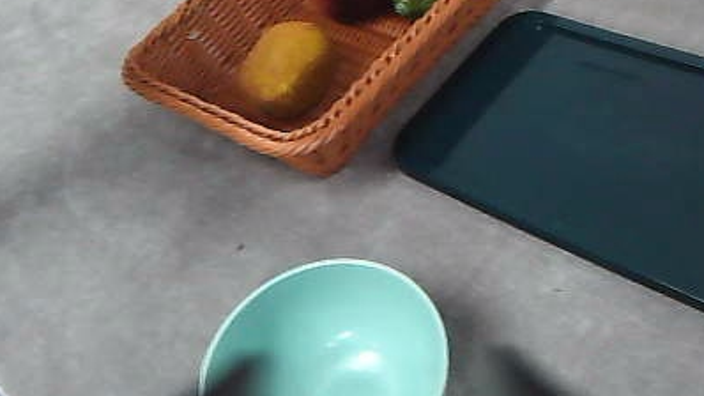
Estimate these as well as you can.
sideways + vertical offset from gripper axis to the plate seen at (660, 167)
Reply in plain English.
Aligning the claw with the plate seen at (660, 167) in the end effector's frame takes 164 mm right and 84 mm down.
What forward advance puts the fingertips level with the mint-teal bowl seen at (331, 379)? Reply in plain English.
The approach depth from the fingertips to the mint-teal bowl is about 247 mm.
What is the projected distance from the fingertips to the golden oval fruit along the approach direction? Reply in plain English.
The forward distance from the fingertips along the tool axis to the golden oval fruit is 405 mm.
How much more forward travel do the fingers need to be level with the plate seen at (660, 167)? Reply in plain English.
The approach depth from the fingertips to the plate is about 324 mm.
